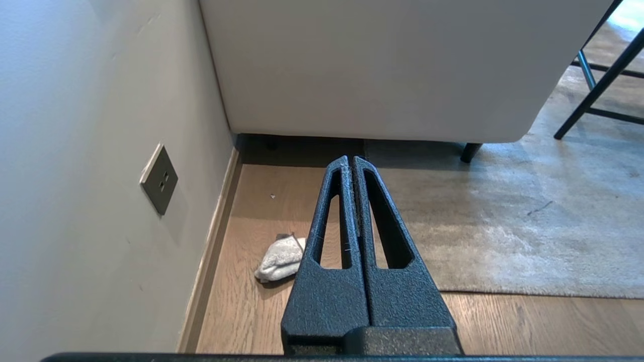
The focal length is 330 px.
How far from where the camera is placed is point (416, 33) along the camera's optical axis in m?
0.70

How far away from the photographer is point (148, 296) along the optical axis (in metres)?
0.52

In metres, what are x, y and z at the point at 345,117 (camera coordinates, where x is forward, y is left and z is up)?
(0.873, -0.062, 0.182)

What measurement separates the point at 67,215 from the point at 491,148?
1.16 metres

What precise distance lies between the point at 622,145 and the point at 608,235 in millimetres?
466

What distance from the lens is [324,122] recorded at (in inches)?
34.91

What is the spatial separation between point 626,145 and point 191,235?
145.8 centimetres

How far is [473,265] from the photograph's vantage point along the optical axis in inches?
32.92

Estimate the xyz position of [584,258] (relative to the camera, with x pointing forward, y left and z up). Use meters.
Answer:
(0.858, -0.690, -0.189)

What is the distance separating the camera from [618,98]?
134.9 cm

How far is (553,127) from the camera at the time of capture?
1.21 metres

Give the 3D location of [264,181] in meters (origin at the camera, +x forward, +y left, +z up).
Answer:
(1.004, 0.175, 0.015)

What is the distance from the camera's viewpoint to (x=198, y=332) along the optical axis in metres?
0.71

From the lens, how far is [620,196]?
1.00m

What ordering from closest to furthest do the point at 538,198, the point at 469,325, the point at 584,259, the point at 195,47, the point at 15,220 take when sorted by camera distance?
the point at 15,220 < the point at 195,47 < the point at 469,325 < the point at 584,259 < the point at 538,198

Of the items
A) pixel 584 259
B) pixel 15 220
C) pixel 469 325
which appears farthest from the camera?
pixel 584 259

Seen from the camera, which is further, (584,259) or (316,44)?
(584,259)

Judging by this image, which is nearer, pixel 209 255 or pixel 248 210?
pixel 209 255

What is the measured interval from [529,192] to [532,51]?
1.503 ft

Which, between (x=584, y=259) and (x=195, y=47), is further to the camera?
(x=584, y=259)

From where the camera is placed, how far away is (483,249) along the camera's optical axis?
0.87 meters

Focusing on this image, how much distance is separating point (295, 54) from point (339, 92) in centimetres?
14.3

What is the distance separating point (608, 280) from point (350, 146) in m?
0.78
